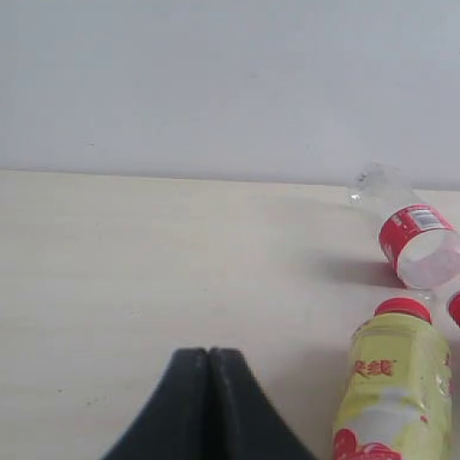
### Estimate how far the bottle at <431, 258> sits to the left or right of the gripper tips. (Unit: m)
About 0.183 m right, I think.

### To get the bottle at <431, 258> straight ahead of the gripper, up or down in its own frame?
Go down.

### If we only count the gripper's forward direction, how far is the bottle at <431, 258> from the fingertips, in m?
0.351 m.

